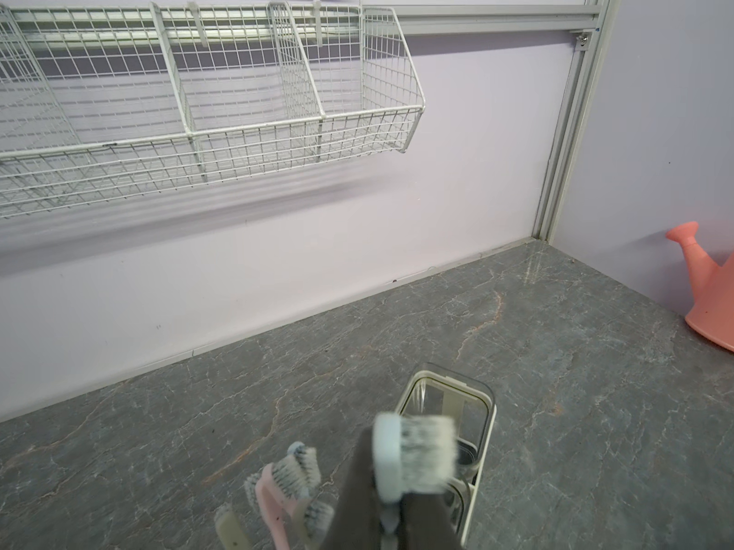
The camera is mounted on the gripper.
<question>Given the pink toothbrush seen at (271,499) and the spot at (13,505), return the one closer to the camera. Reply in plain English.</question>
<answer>When the pink toothbrush seen at (271,499) and the spot at (13,505) are compared by distance to the camera, the closer is the pink toothbrush seen at (271,499).</answer>
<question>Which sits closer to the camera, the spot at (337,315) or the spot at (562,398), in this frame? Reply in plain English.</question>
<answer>Between the spot at (337,315) and the spot at (562,398), the lens is nearest to the spot at (562,398).</answer>
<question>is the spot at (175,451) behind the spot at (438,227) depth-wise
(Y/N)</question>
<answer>N.</answer>
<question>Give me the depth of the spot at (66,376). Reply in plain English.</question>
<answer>The photo places the spot at (66,376) at a depth of 458mm.</answer>
